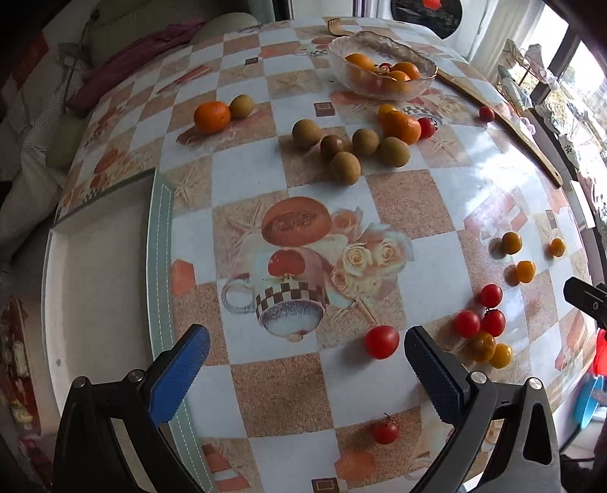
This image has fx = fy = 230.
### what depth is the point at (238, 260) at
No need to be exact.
Around 0.17 meters

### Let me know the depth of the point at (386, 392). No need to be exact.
Around 0.14 meters

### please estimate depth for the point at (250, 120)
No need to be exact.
Around 0.21 meters

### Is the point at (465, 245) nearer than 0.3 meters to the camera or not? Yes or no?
Yes

